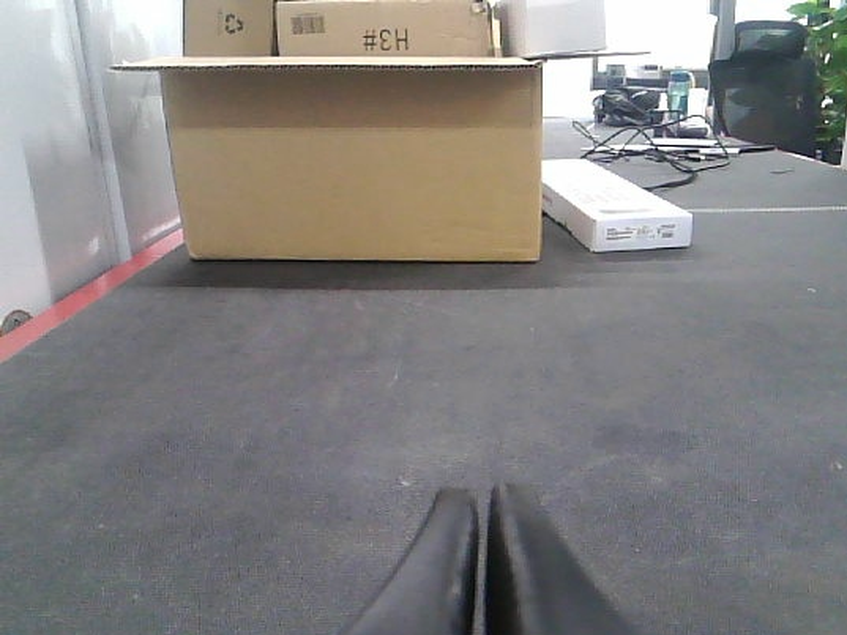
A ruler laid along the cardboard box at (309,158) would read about 443 millimeters.
